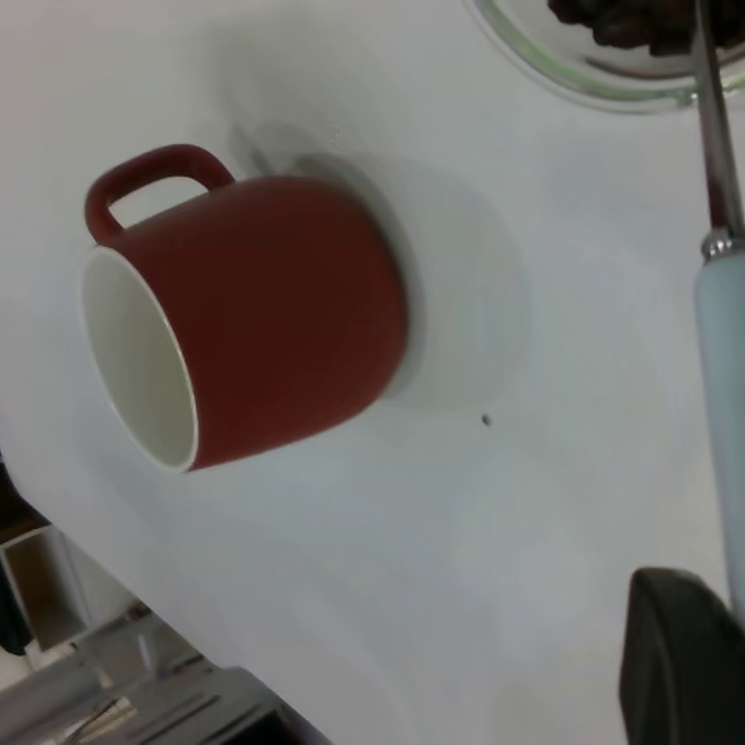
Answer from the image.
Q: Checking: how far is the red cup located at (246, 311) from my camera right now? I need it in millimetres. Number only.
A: 288
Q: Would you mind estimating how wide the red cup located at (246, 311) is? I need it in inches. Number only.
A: 4.3
